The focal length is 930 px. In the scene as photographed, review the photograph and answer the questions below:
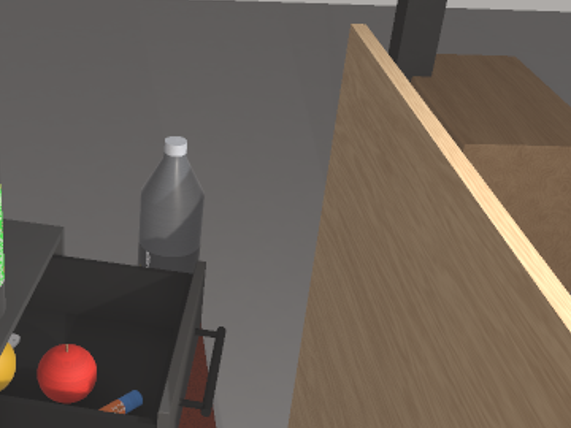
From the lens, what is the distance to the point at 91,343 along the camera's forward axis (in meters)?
1.12

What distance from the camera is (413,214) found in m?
1.00

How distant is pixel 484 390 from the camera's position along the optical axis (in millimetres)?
816

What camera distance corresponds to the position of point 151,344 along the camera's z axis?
113.2 centimetres

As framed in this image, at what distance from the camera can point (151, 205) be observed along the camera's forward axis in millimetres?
1232

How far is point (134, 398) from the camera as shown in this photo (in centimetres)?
101.8

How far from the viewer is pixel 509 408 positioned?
76.9 cm
